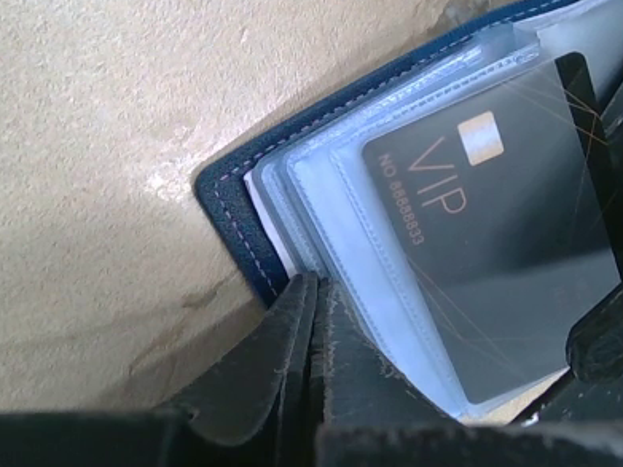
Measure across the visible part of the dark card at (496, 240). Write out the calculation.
Real span ≈ 5.2 cm
Edges: (416, 275), (611, 192)
Apparent span = √((611 - 416)² + (275 - 192)²) = 212 px
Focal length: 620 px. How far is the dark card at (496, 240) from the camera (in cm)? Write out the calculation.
Distance = focal length × real span / apparent span = 620 × 5.2 / 212 = 15.2 cm
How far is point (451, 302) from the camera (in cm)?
15.5
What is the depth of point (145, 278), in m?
0.13
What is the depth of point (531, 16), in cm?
14.7
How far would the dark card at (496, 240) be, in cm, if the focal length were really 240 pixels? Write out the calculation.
Distance = focal length × real span / apparent span = 240 × 5.2 / 212 = 5.9 cm
